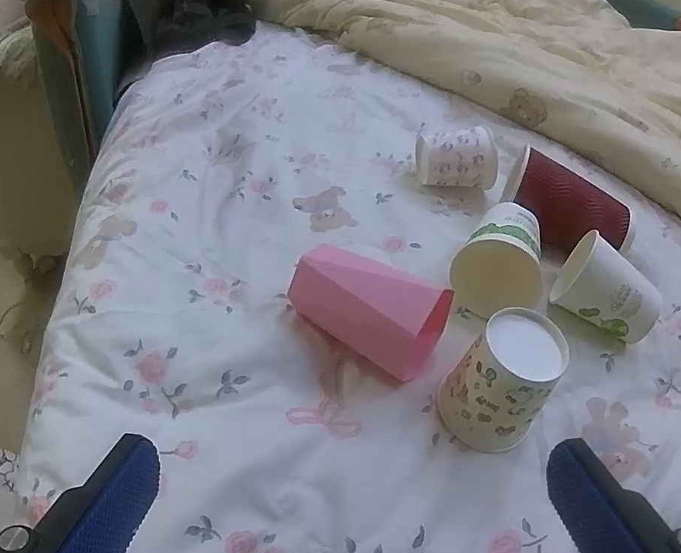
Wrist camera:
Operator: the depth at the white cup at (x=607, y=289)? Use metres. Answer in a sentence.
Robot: The distance between the lens and the white cup at (x=607, y=289) is 0.300m.
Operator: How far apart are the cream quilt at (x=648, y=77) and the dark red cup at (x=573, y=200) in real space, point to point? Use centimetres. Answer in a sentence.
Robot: The distance from the cream quilt at (x=648, y=77) to the dark red cup at (x=573, y=200) is 58.4cm.
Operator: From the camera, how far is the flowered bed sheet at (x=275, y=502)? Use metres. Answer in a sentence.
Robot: The flowered bed sheet at (x=275, y=502) is at a depth of 0.220m.
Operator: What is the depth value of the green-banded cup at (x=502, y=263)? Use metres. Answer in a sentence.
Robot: From the viewpoint of this photo, the green-banded cup at (x=502, y=263) is 0.305m away.
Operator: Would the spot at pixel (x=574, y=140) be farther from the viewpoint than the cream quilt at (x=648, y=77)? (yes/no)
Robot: No
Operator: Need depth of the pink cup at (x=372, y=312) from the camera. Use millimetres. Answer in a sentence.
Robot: The distance from the camera to the pink cup at (x=372, y=312) is 265mm.
